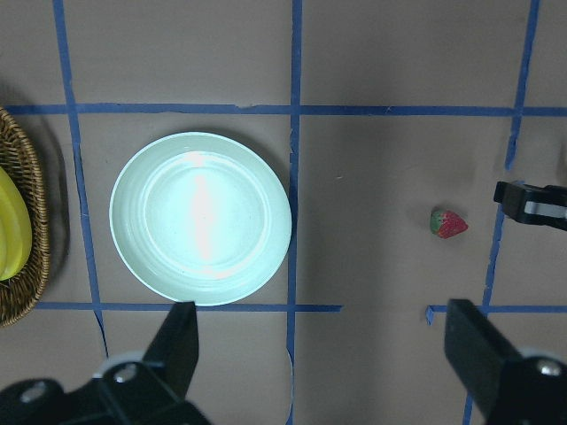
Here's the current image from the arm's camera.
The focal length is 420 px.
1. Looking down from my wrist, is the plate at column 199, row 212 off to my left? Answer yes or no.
yes
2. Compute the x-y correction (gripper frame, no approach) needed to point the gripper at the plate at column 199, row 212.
Go 12.0 centimeters left and 2.7 centimeters down.
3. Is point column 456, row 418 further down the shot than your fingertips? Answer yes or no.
Yes.
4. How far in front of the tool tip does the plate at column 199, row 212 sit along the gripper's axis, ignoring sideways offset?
It's 30.5 centimeters.
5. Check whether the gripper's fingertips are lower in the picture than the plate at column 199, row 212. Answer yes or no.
Yes.
